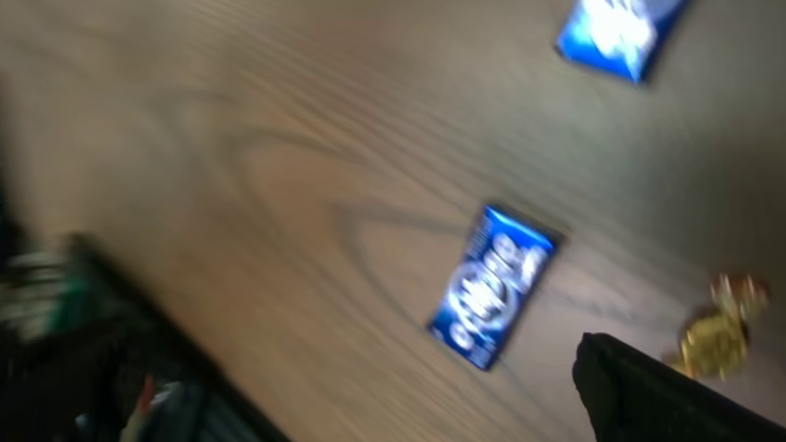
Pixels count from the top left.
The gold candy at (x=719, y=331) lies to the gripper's right.
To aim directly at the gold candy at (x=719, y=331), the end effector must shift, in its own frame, down.
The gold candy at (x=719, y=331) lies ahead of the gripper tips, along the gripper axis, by 2.6 in.
